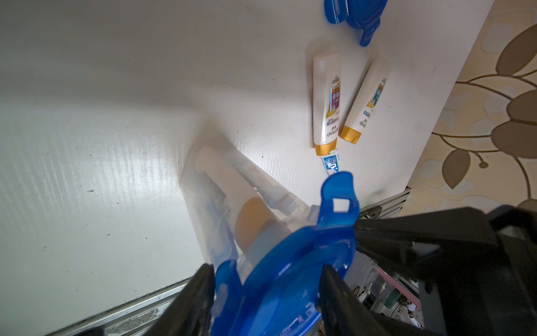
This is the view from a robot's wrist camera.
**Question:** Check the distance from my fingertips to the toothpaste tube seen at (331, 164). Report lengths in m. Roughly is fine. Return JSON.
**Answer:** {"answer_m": 0.24}

